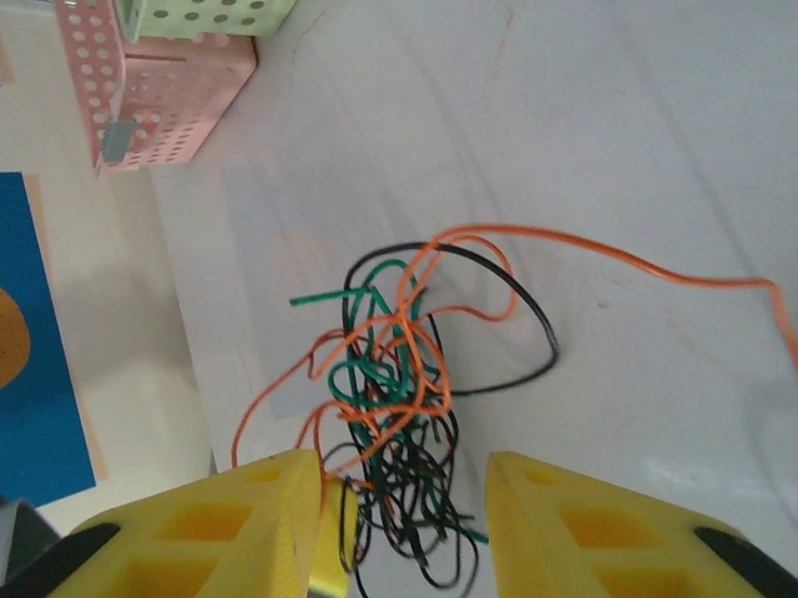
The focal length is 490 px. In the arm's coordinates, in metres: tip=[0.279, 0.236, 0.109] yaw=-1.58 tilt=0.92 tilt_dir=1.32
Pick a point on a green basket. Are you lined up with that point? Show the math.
Green basket: pixel (142, 18)
Where the gripper would land if lowered vertically: (647, 356)
Gap right in the picture ≈ -0.216 m
Gap up in the picture ≈ 0.124 m
Picture right, in the arm's axes = (cos(yaw), sin(yaw)) = (cos(-1.58), sin(-1.58)) = (-0.009, -1.000)
Picture up, in the arm's axes = (-sin(yaw), cos(yaw)) = (1.000, -0.009)
Move = gap right * picture right + gap up * picture up = -0.216 * (-0.009, -1.000) + 0.124 * (1.000, -0.009) = (0.126, 0.215) m
New position = tip + move = (0.279, 0.236) + (0.126, 0.215) = (0.405, 0.451) m
Distance to move = sqrt(0.126^2 + 0.215^2) = 0.249 m
Lined up (within 0.02 m)? 0.249 >= 0.02, so no
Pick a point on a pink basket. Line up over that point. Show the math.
Pink basket: pixel (153, 96)
Where the gripper would land if lowered vertically: (647, 356)
Gap right in the picture ≈ -0.293 m
Gap up in the picture ≈ 0.097 m
Picture right, in the arm's axes = (cos(yaw), sin(yaw)) = (cos(-1.58), sin(-1.58)) = (-0.009, -1.000)
Picture up, in the arm's axes = (-sin(yaw), cos(yaw)) = (1.000, -0.009)
Move = gap right * picture right + gap up * picture up = -0.293 * (-0.009, -1.000) + 0.097 * (1.000, -0.009) = (0.100, 0.292) m
New position = tip + move = (0.279, 0.236) + (0.100, 0.292) = (0.379, 0.528) m
Distance to move = sqrt(0.100^2 + 0.292^2) = 0.309 m
Lined up to begin with (within 0.02 m)? 0.309 >= 0.02, so no
